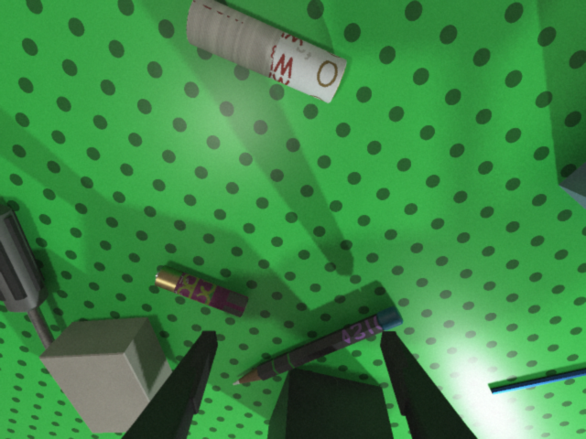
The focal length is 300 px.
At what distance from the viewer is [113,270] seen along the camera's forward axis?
0.492 ft

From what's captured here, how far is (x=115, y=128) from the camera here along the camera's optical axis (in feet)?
0.390

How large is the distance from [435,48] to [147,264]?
15.2 cm

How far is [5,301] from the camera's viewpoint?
140 millimetres

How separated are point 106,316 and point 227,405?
9.5 cm

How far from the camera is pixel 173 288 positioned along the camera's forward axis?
0.140 meters

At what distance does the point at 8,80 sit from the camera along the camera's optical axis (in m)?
0.113

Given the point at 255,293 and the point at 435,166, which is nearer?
the point at 435,166

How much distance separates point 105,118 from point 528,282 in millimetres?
199

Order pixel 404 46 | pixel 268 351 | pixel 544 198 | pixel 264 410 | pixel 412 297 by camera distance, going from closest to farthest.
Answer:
pixel 404 46 → pixel 544 198 → pixel 412 297 → pixel 268 351 → pixel 264 410

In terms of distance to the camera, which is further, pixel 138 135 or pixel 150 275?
pixel 150 275

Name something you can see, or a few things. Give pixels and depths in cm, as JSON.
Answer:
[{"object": "block", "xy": [108, 369], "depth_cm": 14.7}, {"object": "pencil", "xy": [325, 345], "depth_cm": 15.5}, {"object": "hex key", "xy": [538, 381], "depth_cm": 16.6}, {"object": "battery", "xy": [200, 291], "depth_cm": 14.1}, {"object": "screwdriver", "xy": [21, 274], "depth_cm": 13.8}]

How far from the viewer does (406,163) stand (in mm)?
119

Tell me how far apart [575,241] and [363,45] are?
0.124 metres

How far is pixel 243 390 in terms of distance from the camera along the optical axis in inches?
7.35

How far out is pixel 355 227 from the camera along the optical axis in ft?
0.435

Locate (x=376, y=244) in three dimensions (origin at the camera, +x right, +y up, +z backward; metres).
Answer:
(0.038, -0.011, -0.136)

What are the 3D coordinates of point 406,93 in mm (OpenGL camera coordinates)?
(41, 46, -108)
